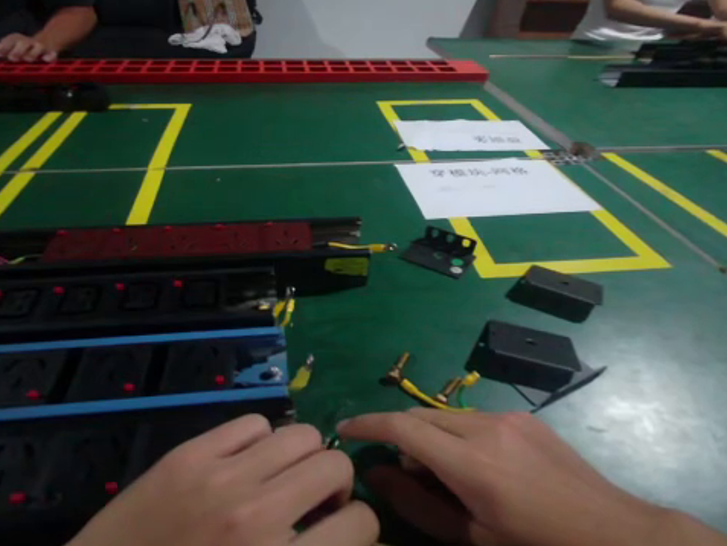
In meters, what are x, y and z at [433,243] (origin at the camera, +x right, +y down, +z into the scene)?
(0.068, -0.042, 0.476)

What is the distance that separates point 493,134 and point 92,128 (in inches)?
23.91

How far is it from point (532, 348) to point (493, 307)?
64 mm

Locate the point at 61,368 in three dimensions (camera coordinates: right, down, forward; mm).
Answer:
(-188, 76, 306)

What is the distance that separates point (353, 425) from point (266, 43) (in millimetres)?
2851

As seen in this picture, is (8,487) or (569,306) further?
(569,306)

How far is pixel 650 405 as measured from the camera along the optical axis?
0.374 meters

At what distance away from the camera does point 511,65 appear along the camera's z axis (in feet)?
3.257

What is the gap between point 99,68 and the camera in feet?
2.565

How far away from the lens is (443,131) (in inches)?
27.44

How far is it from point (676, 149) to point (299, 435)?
76.6 cm

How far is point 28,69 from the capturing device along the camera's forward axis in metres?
0.756

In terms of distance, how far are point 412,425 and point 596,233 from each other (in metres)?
0.368

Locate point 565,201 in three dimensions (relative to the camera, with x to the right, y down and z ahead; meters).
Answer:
(0.236, -0.114, 0.561)

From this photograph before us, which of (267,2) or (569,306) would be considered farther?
(267,2)

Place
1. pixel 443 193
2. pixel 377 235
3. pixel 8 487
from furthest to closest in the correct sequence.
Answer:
pixel 443 193, pixel 377 235, pixel 8 487

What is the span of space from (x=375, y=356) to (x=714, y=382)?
25.2 centimetres

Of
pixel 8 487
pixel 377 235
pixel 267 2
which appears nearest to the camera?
pixel 8 487

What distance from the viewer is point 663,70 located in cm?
90.5

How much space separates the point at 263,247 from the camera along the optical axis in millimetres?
391

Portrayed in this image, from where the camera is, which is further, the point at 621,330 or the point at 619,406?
the point at 621,330

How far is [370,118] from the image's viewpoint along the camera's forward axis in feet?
2.347

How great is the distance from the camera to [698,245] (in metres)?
0.516
